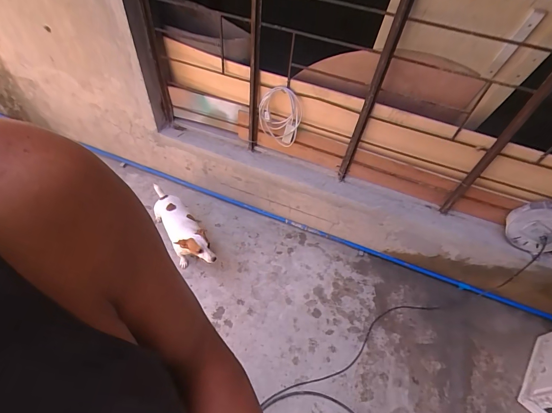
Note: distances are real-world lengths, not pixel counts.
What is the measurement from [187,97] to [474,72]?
1.26m

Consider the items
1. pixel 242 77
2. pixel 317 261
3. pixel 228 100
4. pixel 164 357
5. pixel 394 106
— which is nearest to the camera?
pixel 164 357

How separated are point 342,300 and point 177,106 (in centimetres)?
135.0

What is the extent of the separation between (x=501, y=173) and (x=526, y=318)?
878mm

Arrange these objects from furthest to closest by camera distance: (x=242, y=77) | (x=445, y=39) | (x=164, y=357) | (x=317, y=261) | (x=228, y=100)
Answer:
(x=317, y=261), (x=228, y=100), (x=242, y=77), (x=445, y=39), (x=164, y=357)

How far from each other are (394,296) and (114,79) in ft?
5.99

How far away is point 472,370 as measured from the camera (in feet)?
4.68

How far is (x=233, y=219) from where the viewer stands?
1.88 metres

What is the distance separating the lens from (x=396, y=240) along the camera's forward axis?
5.317 feet

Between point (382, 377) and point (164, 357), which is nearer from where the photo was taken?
point (164, 357)

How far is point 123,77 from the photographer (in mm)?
1483

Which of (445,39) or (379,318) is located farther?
(379,318)

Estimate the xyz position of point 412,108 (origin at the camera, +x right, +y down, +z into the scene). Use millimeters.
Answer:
(544, -391, 1209)

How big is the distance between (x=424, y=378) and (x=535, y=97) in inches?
48.08

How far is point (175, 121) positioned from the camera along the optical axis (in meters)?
1.72

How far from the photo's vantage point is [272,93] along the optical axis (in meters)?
1.38

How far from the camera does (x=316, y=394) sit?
131.3 centimetres

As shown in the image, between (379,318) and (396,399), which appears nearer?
(396,399)

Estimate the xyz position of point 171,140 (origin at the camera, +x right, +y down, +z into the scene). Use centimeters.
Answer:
(-58.5, -36.8, 170.2)

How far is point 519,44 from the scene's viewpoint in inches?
37.76

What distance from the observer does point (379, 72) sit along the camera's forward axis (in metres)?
1.13

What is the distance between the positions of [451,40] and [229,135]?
1.09 metres

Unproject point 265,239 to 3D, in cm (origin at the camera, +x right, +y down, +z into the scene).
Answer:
(-6.3, 19.8, 179.7)
